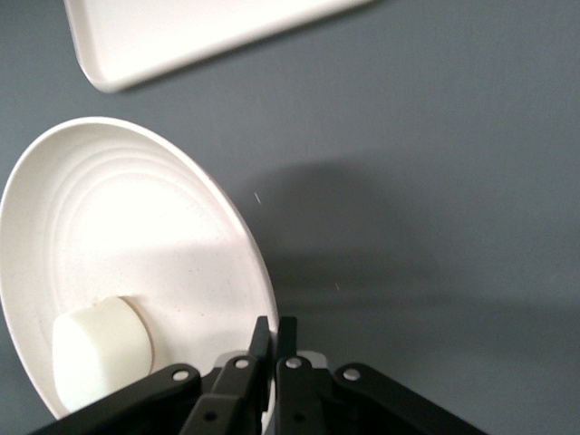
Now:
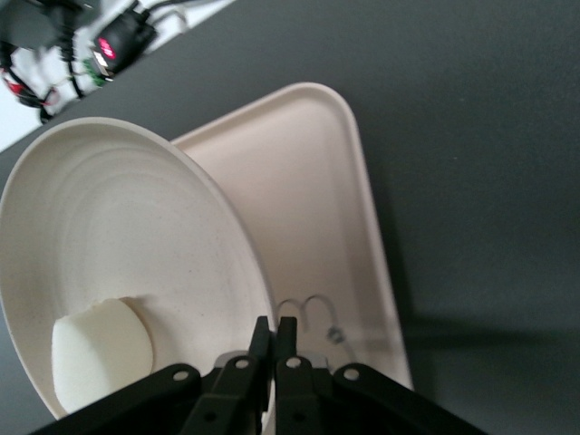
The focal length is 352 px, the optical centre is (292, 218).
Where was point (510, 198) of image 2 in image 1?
out of view
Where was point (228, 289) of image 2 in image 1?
moved
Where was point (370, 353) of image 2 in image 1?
out of view
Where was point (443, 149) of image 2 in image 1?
out of view
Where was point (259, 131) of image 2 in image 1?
out of view
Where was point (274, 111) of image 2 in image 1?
out of view
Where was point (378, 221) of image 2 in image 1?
out of view
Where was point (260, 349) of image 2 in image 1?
on the gripper
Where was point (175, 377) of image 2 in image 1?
on the gripper
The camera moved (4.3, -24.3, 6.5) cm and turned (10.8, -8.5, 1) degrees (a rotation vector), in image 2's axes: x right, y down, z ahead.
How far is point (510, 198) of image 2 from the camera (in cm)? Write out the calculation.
Same point in image 1: out of view, so can't triangulate
Depth ≈ 16.5 cm
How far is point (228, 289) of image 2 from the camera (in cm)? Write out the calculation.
Same point in image 1: it moved, so can't triangulate
Depth ≈ 19.0 cm
